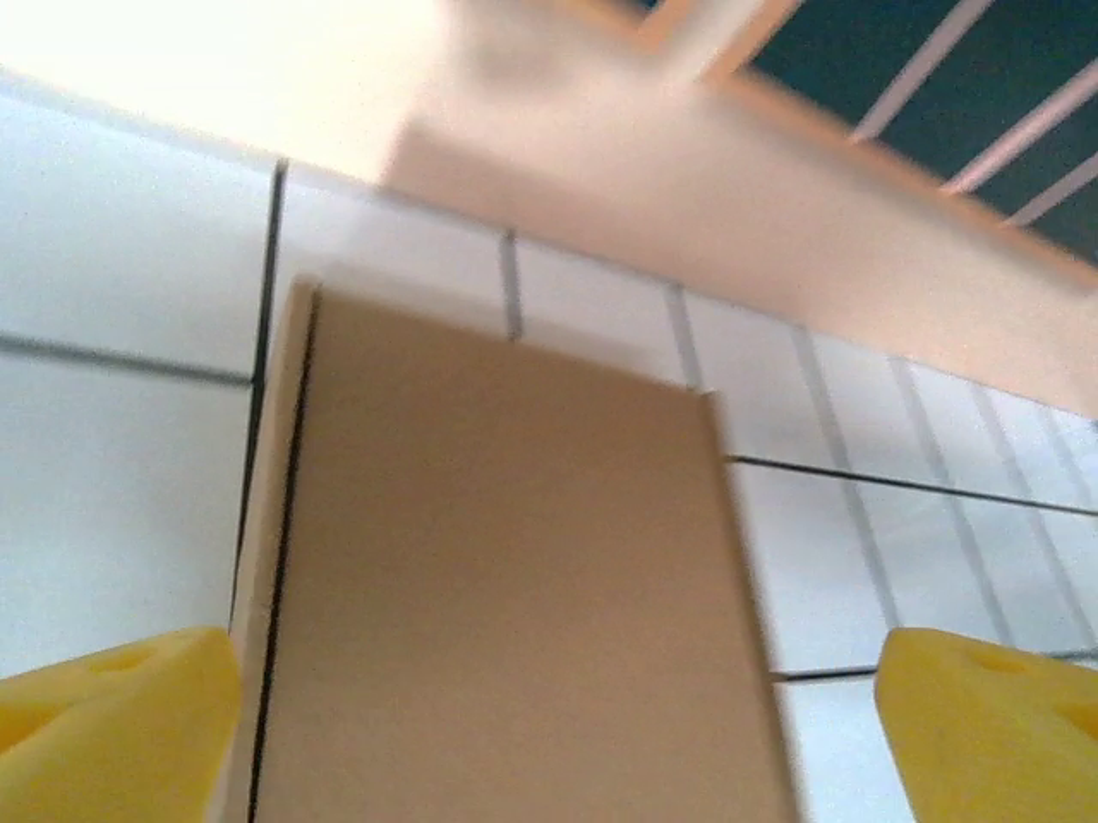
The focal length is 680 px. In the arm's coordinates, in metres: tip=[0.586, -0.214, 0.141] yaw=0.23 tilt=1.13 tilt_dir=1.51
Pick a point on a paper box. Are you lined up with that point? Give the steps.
Paper box: at (517, 566)
Going straight down, the gripper lands at: (375, 733)
Offset right in the image ~ 0.032 m
Offset up in the image ~ 0.044 m
Image right, in the arm's axes = (cos(yaw), sin(yaw)) = (cos(0.23), sin(0.23)) = (0.974, 0.228)
Image up, in the arm's axes = (-sin(yaw), cos(yaw)) = (-0.228, 0.974)
Move = offset right * image right + offset up * image up = 0.032 * (0.974, 0.228) + 0.044 * (-0.228, 0.974) = (0.021, 0.050) m
Goal = tip + move = (0.586, -0.214) + (0.021, 0.050) = (0.607, -0.164) m
Distance to move = sqrt(0.021**2 + 0.050**2) = 0.054 m
Lined up (within 0.02 m)? 0.054 >= 0.02, so no
